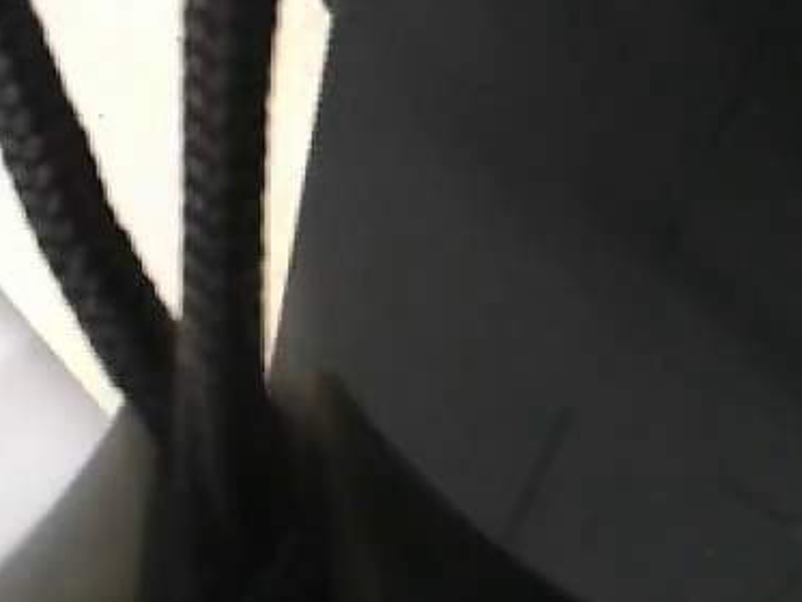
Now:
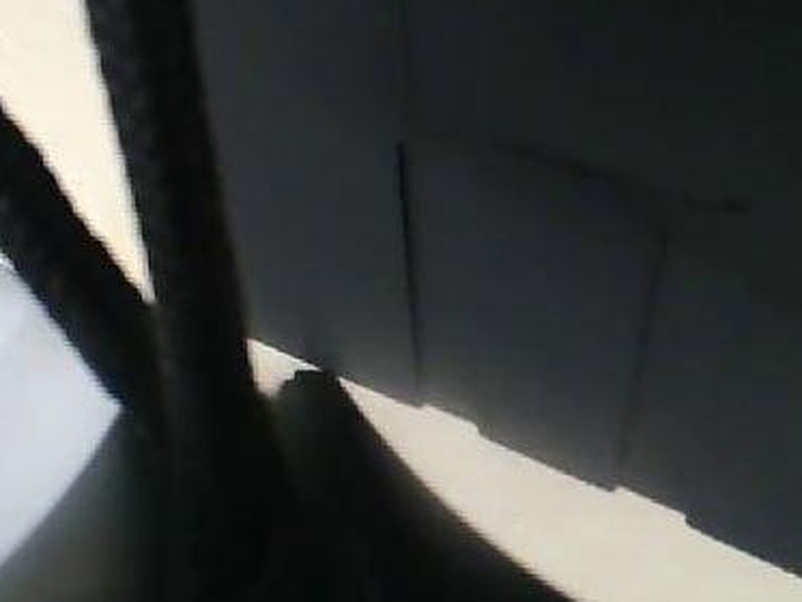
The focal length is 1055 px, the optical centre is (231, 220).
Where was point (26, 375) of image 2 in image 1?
out of view
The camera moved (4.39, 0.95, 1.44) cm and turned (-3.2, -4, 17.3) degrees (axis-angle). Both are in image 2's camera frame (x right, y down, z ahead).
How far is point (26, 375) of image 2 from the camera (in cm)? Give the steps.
In image 1: out of view, so can't triangulate
Depth by eye ≈ 46.4 cm
